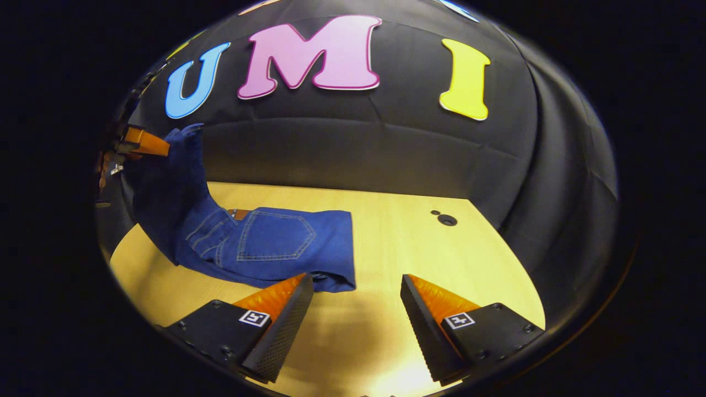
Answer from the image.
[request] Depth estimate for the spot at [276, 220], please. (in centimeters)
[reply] 29.2 centimeters
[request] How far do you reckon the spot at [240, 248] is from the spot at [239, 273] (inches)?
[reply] 1.9 inches
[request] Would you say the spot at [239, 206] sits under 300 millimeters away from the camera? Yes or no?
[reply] No
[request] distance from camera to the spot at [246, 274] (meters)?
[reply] 0.209 meters
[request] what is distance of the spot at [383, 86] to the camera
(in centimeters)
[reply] 30.7 centimeters
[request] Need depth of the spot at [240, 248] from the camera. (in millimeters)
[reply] 237 millimeters
